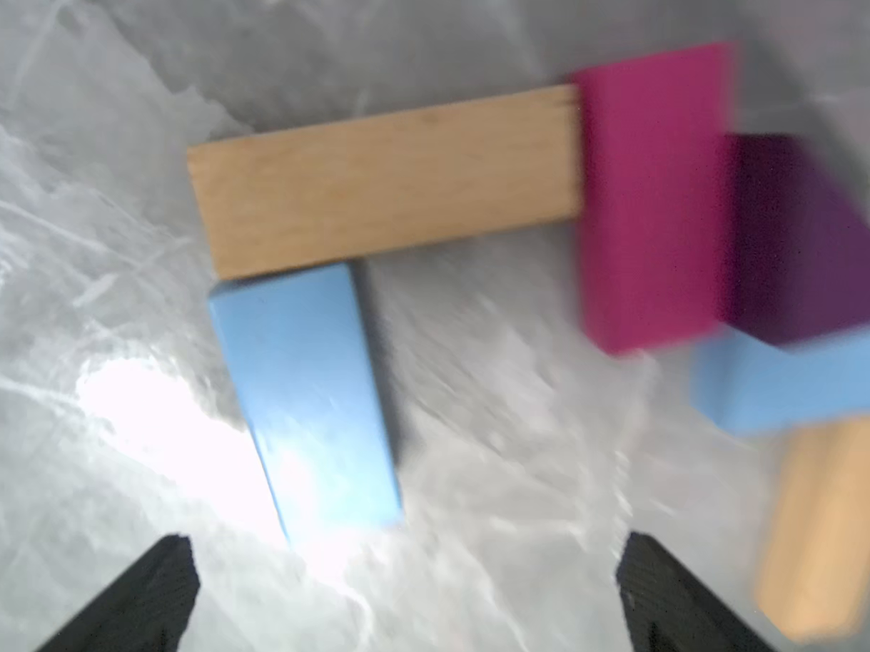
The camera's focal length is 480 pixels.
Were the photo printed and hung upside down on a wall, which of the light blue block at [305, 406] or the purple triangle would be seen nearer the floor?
the purple triangle

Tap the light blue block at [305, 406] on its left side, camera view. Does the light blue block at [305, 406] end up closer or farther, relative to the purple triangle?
closer

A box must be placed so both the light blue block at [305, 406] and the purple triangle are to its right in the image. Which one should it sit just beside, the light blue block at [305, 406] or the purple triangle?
the light blue block

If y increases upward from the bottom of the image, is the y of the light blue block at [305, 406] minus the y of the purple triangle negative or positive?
negative

